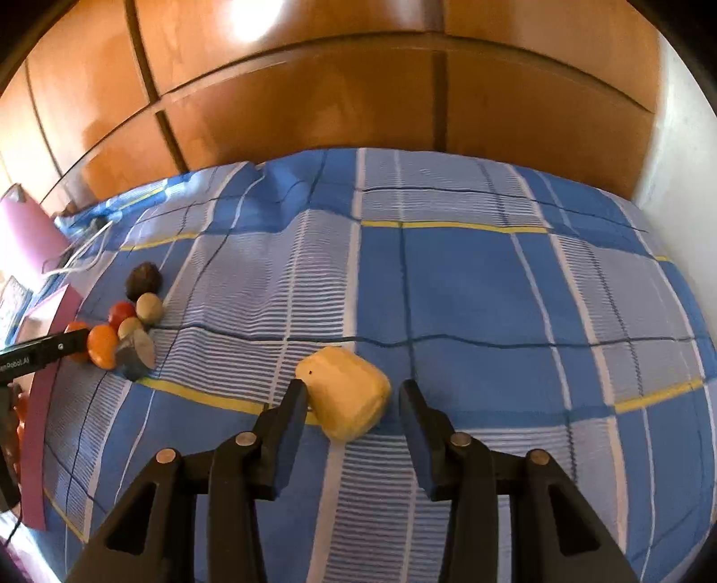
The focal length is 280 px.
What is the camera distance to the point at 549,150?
10.20 inches

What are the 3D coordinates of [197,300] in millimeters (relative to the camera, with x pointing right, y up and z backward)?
(-123, 10, -193)

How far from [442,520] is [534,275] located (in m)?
0.172

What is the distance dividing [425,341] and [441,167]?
0.663 ft

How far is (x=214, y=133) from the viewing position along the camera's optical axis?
295 mm

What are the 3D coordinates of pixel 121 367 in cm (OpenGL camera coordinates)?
(-16.2, -3.8, -13.9)

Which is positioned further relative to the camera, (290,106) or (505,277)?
(290,106)

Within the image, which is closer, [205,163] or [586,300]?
[586,300]

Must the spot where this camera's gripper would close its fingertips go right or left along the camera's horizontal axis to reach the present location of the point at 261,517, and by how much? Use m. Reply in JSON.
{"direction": "left", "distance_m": 0.046}

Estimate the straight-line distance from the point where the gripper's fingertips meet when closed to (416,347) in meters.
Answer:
0.043

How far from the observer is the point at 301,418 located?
104 millimetres

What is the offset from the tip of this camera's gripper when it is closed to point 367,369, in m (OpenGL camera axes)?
(0.006, 0.010, 0.003)

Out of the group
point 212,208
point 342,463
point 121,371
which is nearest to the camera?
point 342,463

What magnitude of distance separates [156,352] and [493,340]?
0.235 m

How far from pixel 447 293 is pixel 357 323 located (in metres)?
0.062

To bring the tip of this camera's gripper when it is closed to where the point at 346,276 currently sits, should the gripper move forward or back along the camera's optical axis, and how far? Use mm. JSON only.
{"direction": "forward", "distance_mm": 50}

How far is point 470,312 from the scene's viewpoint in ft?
0.523

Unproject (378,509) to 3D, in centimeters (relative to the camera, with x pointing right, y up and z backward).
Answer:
(1.2, -8.9, -10.1)

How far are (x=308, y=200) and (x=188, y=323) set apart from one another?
13.9 centimetres

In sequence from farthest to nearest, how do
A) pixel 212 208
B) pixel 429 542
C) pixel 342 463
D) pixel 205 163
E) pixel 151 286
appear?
pixel 205 163 > pixel 212 208 > pixel 151 286 > pixel 342 463 > pixel 429 542

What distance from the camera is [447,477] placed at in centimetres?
6.4

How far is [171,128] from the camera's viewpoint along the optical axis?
0.278 meters

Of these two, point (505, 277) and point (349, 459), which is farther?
point (505, 277)

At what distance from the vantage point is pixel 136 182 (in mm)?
344

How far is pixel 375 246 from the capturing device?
201 millimetres

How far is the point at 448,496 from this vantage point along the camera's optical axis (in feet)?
0.207

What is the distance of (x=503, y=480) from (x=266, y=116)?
0.408 metres
